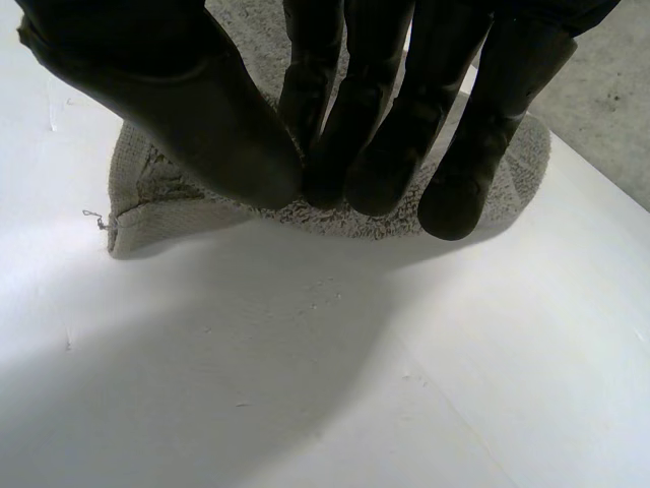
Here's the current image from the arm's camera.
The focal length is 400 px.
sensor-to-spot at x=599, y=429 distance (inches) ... 7.4
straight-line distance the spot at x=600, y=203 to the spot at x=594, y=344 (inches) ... 12.0
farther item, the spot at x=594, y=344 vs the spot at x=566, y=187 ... spot at x=566, y=187
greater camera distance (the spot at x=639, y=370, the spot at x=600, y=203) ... spot at x=600, y=203
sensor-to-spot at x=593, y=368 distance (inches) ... 8.4
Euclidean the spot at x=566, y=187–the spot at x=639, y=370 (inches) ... 10.8
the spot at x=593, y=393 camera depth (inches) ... 7.9
